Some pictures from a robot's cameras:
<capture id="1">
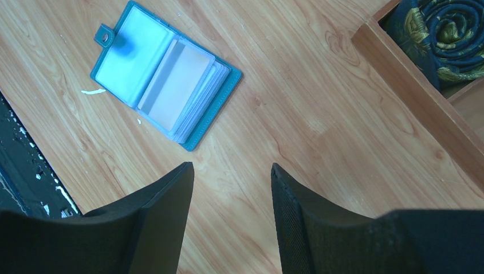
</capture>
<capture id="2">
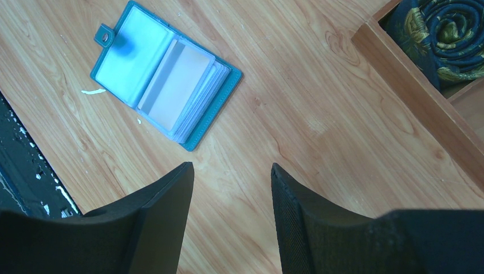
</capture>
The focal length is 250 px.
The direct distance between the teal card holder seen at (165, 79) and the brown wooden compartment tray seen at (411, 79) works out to 23 centimetres.
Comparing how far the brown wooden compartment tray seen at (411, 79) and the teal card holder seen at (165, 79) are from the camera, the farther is the teal card holder.
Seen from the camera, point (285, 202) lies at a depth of 9 centimetres.
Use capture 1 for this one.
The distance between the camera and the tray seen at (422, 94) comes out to 20 centimetres.
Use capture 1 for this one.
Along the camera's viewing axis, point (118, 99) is 28 centimetres out.
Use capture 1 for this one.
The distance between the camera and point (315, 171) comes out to 26 centimetres.
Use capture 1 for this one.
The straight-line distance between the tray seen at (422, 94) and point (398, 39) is 5 centimetres.
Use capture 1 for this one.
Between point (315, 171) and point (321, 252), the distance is 21 centimetres.
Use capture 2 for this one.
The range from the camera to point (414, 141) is 24 centimetres.
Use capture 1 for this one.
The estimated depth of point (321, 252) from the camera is 5 centimetres.
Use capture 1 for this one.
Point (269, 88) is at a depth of 26 centimetres.
